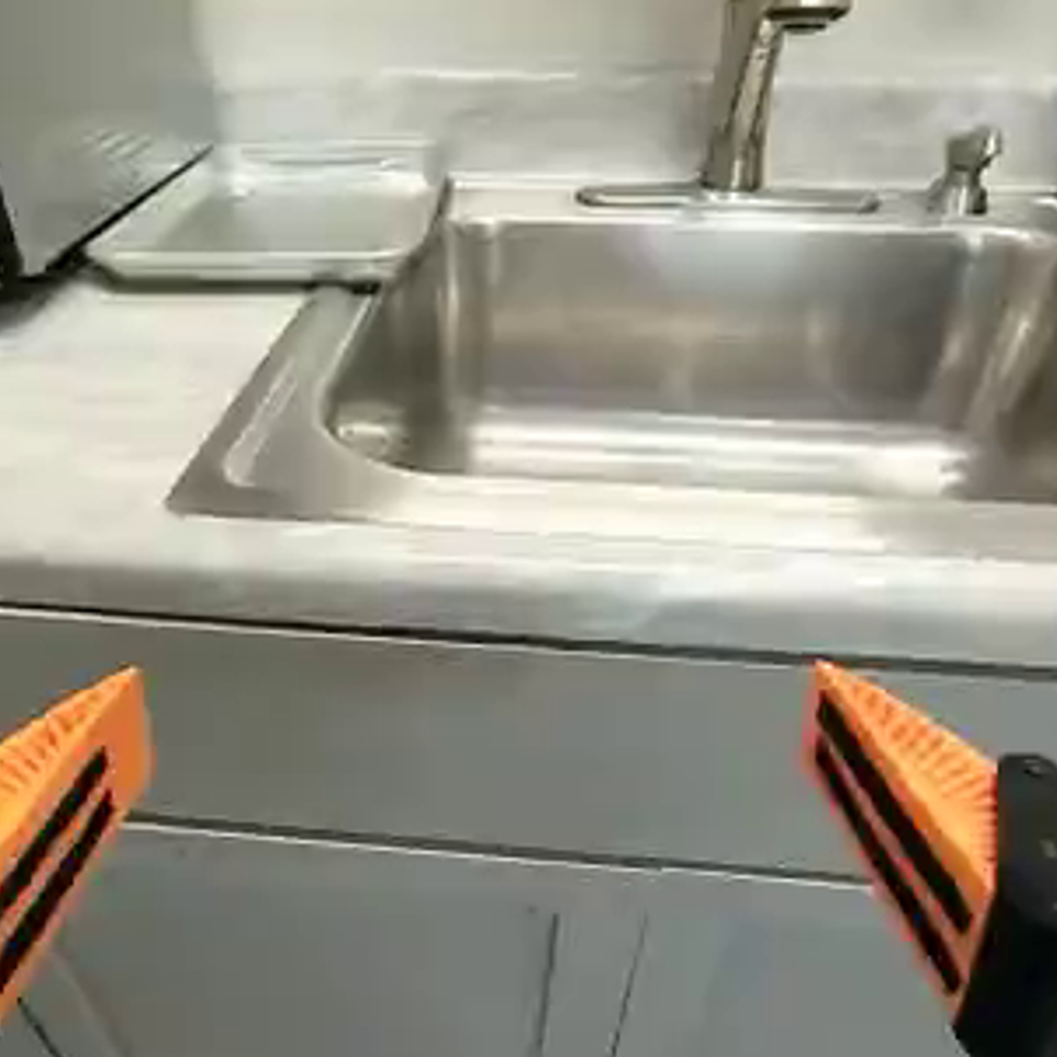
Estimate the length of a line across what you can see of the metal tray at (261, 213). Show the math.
True span ~ 24.4 cm
Edge pixels: (131, 213), (435, 213)
Apparent span = 435 - 131 = 304 px
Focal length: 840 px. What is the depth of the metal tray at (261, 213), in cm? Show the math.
Depth = focal length * true span / apparent span = 840 * 24.4 / 304 = 67.4 cm
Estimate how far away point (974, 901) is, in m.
0.120
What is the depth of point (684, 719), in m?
0.371
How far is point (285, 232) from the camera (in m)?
0.674
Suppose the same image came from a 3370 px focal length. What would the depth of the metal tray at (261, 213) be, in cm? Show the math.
Depth = focal length * true span / apparent span = 3370 * 24.4 / 304 = 270.5 cm
